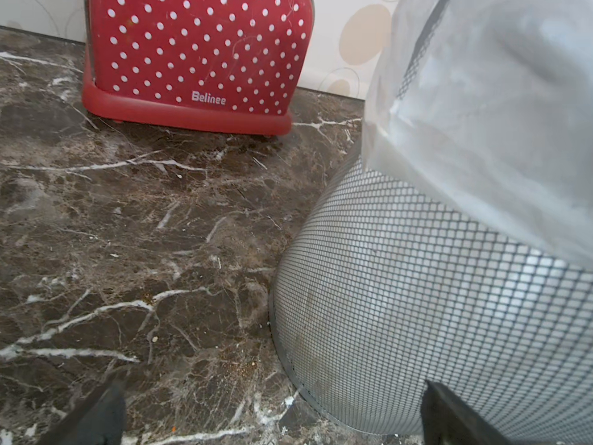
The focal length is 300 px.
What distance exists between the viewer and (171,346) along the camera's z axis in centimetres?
25.9

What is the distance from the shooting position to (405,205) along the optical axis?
0.165 meters

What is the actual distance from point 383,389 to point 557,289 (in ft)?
0.399

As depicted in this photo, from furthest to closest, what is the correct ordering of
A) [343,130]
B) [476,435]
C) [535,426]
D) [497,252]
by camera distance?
[343,130] > [535,426] > [497,252] > [476,435]

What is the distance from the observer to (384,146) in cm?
13.4

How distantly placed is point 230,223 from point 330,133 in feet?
0.919

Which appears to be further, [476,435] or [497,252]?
[497,252]

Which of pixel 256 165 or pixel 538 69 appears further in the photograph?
pixel 256 165

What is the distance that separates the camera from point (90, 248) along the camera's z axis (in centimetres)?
27.2

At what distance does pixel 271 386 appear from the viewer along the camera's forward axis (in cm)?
27.9

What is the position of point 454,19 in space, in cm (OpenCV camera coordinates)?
(4.9, -5.9, 9.9)

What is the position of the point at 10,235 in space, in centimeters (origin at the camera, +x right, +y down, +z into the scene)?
(-25.8, 1.1, 24.9)

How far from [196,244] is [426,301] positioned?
24.0 centimetres

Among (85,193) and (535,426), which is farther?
(85,193)

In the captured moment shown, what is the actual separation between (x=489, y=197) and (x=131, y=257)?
29.4 cm

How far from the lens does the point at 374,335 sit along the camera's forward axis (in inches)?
7.57

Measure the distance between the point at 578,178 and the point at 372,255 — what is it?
0.107 metres

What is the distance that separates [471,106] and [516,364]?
110 mm

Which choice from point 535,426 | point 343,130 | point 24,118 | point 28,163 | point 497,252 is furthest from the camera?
point 343,130

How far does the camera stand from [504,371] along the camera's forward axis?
0.145m

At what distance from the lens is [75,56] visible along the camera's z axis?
390mm

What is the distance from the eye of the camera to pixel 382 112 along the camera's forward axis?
0.441 ft

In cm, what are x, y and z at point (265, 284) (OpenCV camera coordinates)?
(-3.6, 6.6, 33.3)
